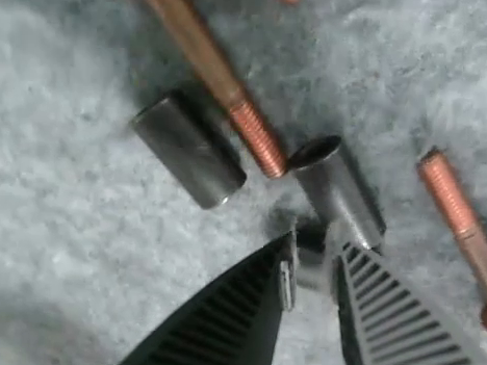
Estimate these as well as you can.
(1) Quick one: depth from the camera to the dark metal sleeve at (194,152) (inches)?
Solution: approx. 6 inches
